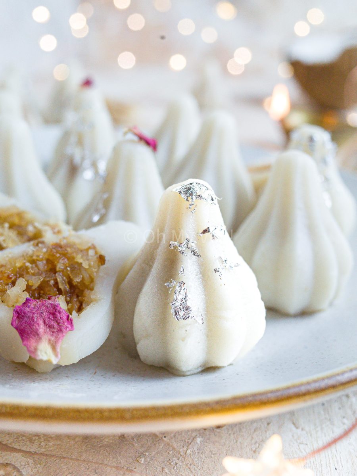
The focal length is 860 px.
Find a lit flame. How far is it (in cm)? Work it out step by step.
Position in the image: (279, 102)
Edges: (277, 119), (281, 84)
Size in the image = √((281 - 277)² + (119 - 84)²) = 35 px
Actual size ≈ 1.9 cm
Distance = focal length · actual size / size in the image = 860 · 1.9 / 35 = 46.7 cm
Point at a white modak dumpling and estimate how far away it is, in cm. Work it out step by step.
Position in the image: (189, 288)
Edges: (189, 373), (192, 179)
Size in the image = √((192 - 189)² + (373 - 179)²) = 194 px
Actual size ≈ 5.0 cm
Distance = focal length · actual size / size in the image = 860 · 5.0 / 194 = 22.2 cm
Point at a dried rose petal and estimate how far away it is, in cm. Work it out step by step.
Position in the image: (42, 327)
Edges: (30, 297), (54, 363)
Size in the image = √((54 - 30)² + (363 - 297)²) = 70 px
Actual size ≈ 1.8 cm
Distance = focal length · actual size / size in the image = 860 · 1.8 / 70 = 22.1 cm
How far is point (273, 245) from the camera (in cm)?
25.9
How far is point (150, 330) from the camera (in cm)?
22.4
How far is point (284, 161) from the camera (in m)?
0.255
